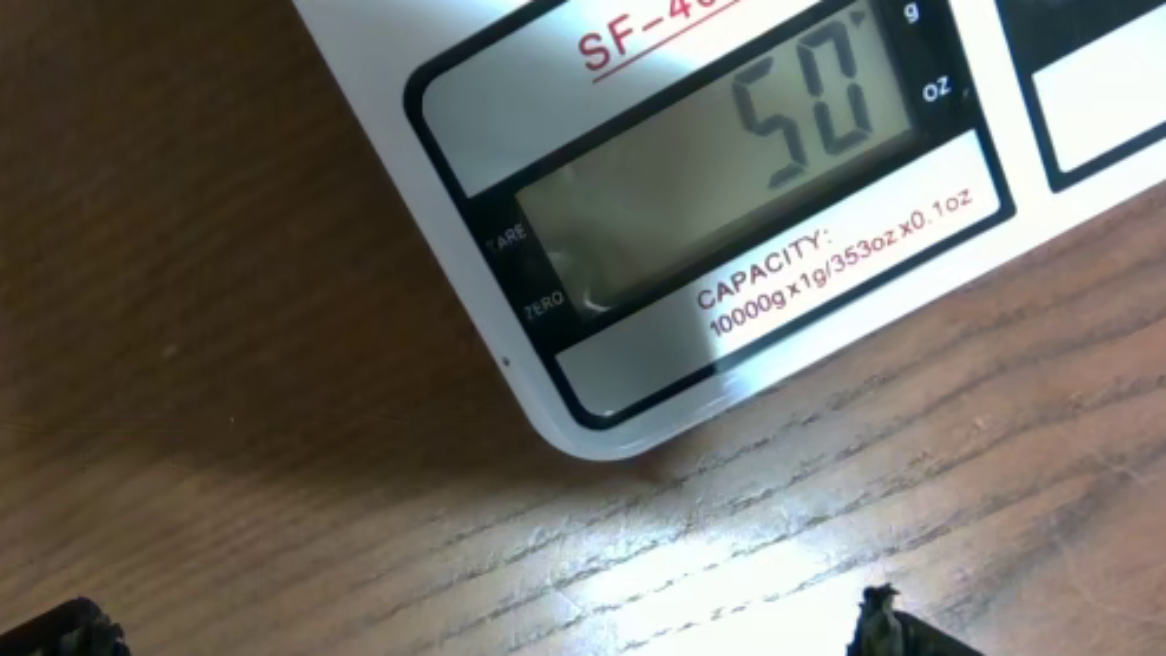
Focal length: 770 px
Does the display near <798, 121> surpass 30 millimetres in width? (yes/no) no
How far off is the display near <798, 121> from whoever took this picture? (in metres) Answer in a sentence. From the viewpoint of this photo, the display near <798, 121> is 0.102 metres away.
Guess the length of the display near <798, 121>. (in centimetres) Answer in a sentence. The estimated length of the display near <798, 121> is 5.1 centimetres.
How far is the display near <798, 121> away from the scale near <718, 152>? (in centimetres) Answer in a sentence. The segment joining the display near <798, 121> and the scale near <718, 152> has a length of 1.1 centimetres.
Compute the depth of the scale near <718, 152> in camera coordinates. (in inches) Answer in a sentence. From the viewpoint of this photo, the scale near <718, 152> is 4.0 inches away.
